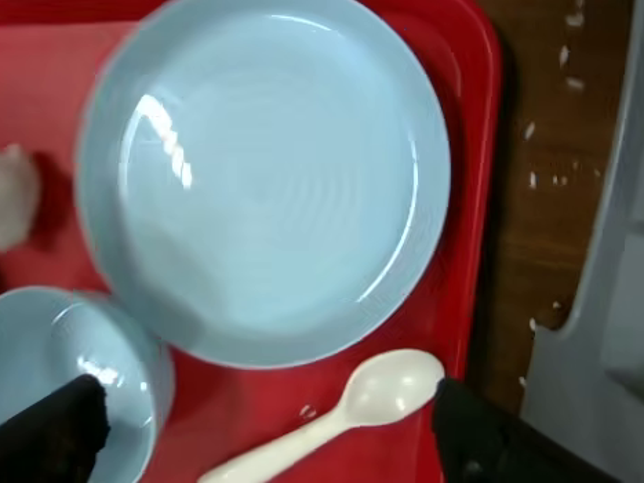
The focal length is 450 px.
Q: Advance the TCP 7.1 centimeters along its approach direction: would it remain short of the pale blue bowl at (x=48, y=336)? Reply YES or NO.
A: YES
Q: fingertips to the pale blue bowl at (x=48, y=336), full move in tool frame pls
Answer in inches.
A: Shift 5.4 inches to the left, 4.0 inches down and 6.0 inches forward.
